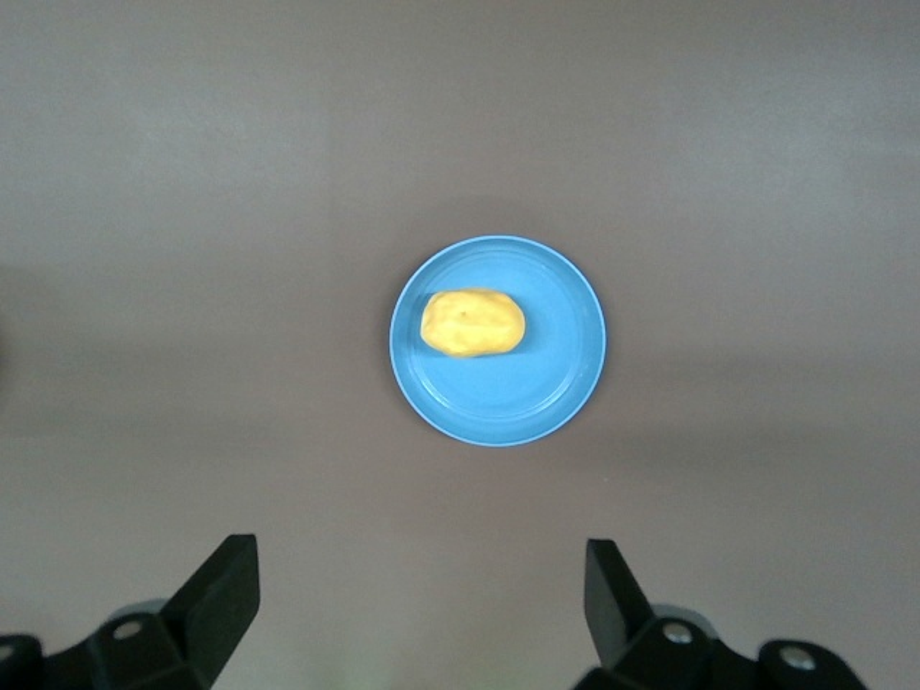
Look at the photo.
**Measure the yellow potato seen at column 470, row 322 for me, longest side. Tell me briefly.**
Approximately 8.9 centimeters.

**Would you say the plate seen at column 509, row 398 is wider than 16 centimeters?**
yes

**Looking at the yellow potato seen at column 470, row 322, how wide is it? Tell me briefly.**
Approximately 5.7 centimeters.

